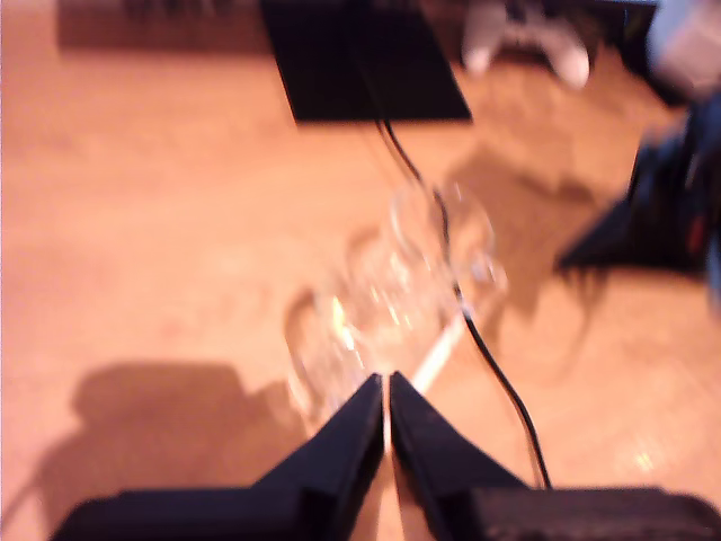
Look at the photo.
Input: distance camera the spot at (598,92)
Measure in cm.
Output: 62.0cm
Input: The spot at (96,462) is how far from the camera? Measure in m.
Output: 0.283m
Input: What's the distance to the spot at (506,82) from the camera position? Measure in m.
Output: 0.577m
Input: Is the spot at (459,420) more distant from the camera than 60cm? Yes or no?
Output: no
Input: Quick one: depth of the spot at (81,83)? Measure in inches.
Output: 16.2in
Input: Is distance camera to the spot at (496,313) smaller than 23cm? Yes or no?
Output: no
